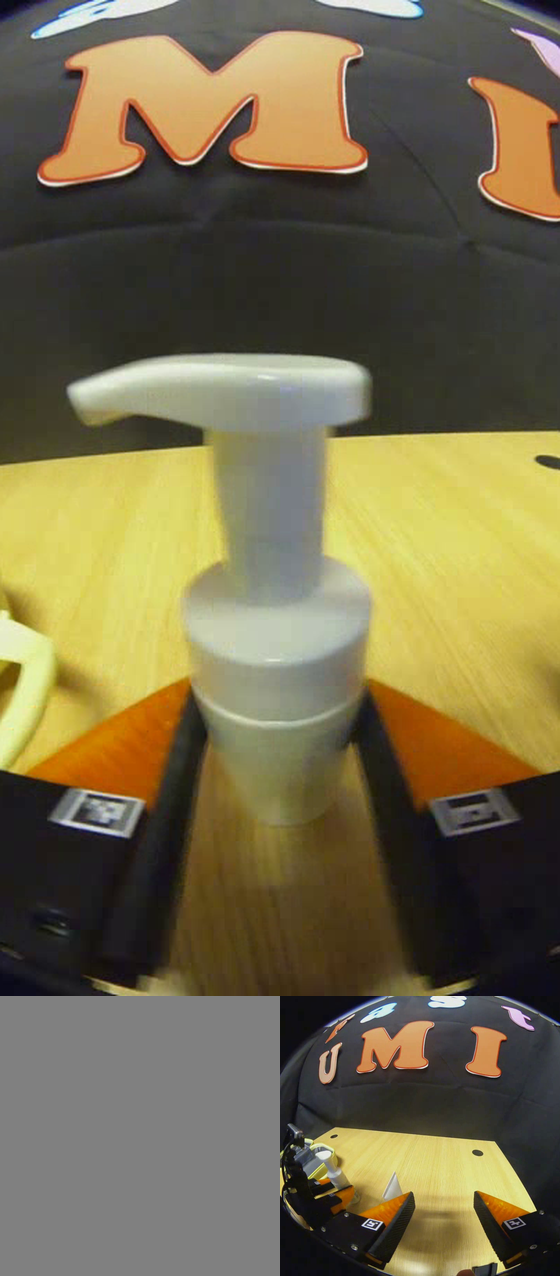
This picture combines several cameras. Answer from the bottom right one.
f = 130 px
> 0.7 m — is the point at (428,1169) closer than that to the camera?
yes
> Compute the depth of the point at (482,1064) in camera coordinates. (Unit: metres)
approximately 0.387 m
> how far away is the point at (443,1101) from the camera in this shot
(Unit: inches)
approximately 20.9 in
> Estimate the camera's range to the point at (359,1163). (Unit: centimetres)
approximately 45.8 cm
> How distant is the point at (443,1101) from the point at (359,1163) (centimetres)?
approximately 46.8 cm
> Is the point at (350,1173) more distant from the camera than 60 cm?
no
